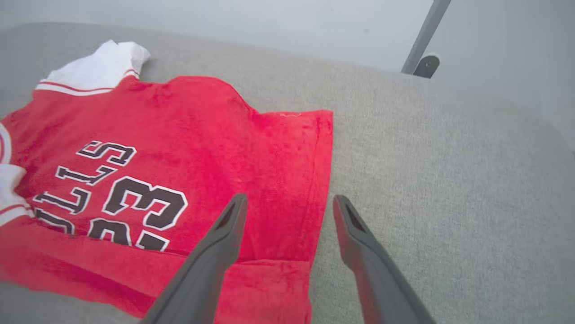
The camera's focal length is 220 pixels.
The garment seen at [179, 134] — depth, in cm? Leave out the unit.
24.6
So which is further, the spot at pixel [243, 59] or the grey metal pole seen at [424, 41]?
grey metal pole seen at [424, 41]
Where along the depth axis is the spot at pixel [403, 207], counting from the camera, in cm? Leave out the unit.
21.7
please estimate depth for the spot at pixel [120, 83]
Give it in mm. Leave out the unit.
283
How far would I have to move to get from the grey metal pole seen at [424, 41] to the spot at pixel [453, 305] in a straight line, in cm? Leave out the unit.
51.6
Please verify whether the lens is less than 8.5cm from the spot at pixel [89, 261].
no
